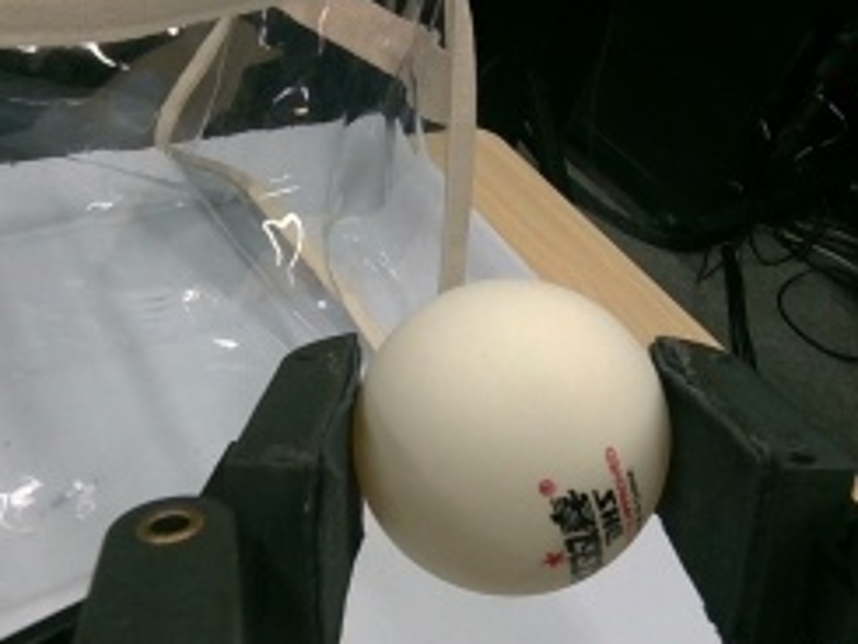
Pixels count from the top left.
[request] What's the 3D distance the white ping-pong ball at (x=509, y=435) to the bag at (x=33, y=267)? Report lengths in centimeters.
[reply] roughly 36.5 cm
